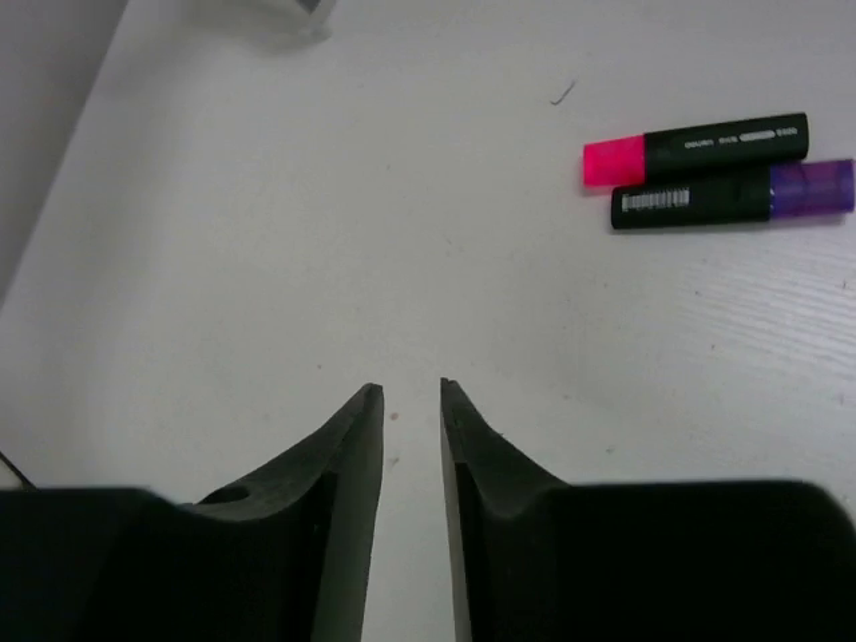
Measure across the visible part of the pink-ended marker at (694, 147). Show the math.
Physical size ≈ 2.5 cm
Opposite edges: (691, 127), (698, 174)
Size in the image = √((698 - 691)² + (174 - 127)²) = 48 px
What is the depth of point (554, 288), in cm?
29.8
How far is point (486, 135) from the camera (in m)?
0.340
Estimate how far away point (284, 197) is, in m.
0.410
